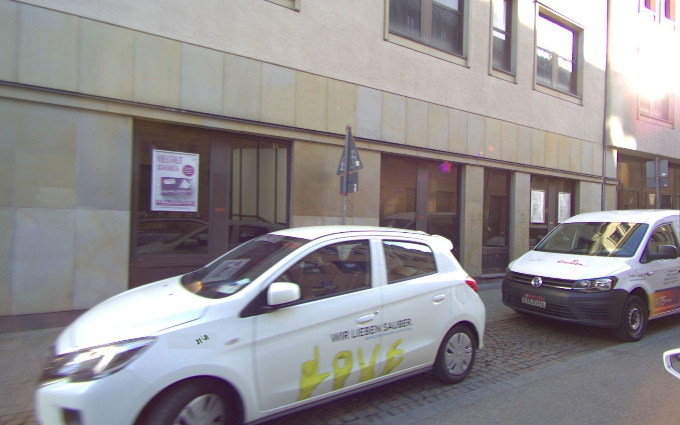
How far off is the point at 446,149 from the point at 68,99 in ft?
22.2

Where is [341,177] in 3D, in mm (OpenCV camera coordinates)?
(-16, -626, 6025)

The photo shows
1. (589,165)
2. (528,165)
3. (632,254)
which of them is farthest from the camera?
(589,165)

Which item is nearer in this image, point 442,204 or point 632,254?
point 632,254

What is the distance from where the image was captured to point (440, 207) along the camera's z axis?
8.01 metres

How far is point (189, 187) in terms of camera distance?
211 inches

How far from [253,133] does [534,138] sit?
24.9 feet

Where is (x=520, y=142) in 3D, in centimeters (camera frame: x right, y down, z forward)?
(465, -182, 911)

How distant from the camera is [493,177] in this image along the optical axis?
8834 millimetres

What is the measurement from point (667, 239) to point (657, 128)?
31.8ft

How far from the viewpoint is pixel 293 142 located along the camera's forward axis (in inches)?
238

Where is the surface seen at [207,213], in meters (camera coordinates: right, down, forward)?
(-2.14, -0.02, 5.53)

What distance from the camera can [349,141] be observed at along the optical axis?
6.09 meters

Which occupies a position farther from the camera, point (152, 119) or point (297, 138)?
point (297, 138)

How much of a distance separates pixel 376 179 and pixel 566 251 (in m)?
3.39

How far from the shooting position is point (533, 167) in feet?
30.6

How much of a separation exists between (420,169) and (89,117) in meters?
5.92

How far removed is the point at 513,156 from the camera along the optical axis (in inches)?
352

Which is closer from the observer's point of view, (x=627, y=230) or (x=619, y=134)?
(x=627, y=230)

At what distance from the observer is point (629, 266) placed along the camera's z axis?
4.80m

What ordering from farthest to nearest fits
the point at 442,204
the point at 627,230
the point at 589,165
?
the point at 589,165 → the point at 442,204 → the point at 627,230

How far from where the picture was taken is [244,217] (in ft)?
19.1

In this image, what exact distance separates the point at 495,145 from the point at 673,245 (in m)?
4.05
